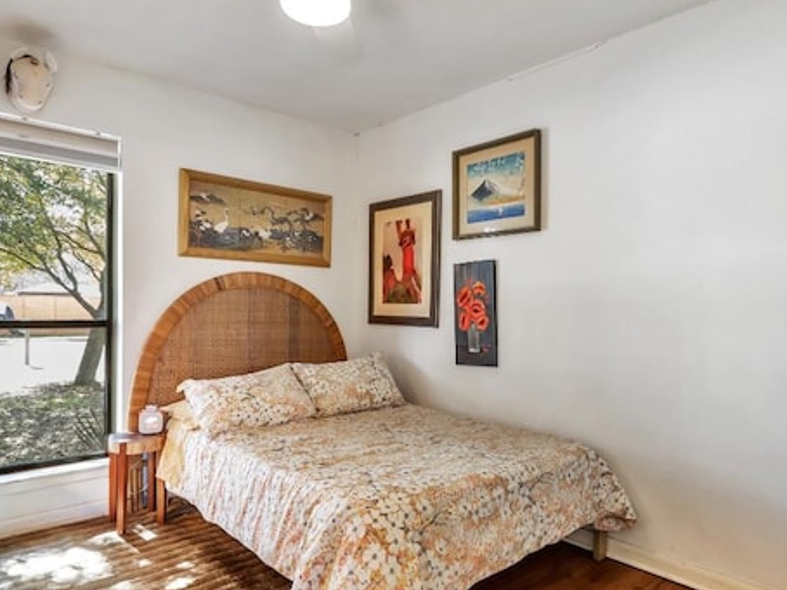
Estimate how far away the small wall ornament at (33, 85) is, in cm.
261.1
